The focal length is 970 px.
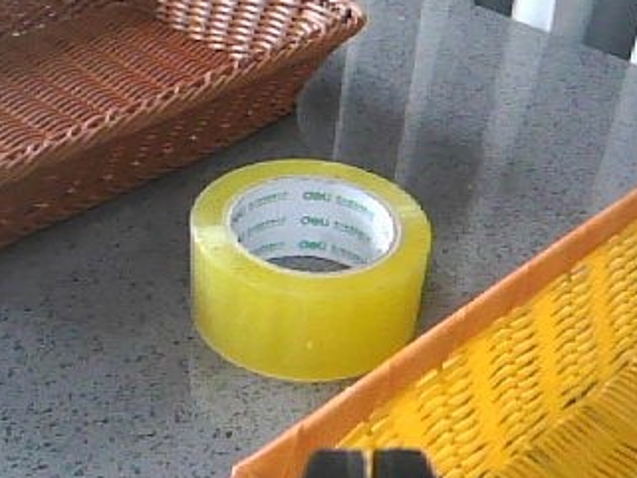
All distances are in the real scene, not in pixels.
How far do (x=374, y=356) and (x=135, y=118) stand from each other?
163 millimetres

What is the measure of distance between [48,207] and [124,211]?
44mm

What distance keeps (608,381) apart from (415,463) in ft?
1.128

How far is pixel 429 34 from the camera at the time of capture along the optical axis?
0.758m

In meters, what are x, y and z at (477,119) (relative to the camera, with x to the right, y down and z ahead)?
(0.106, -0.079, 0.649)

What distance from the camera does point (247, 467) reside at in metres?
0.278

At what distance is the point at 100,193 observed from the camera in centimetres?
51.8

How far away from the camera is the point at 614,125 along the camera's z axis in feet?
2.159

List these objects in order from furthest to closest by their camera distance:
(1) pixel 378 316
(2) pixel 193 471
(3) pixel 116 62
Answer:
1. (3) pixel 116 62
2. (1) pixel 378 316
3. (2) pixel 193 471

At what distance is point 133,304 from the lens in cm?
46.5

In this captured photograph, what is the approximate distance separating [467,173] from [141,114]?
0.207 meters

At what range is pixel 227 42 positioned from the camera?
2.202 feet

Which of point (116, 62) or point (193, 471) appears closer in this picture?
point (193, 471)

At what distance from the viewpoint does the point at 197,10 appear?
2.256 ft

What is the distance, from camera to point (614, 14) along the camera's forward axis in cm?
78.5

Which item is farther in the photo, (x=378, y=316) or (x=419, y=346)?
(x=378, y=316)

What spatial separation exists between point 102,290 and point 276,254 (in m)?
0.087

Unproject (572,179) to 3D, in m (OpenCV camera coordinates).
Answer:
(0.156, -0.037, 0.597)

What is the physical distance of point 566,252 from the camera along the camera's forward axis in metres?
0.395

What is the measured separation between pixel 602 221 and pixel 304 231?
0.151m

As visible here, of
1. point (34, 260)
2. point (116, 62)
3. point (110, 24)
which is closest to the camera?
point (34, 260)

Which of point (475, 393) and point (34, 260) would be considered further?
point (34, 260)

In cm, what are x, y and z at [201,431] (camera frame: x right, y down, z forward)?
(-4.8, 7.9, 40.3)
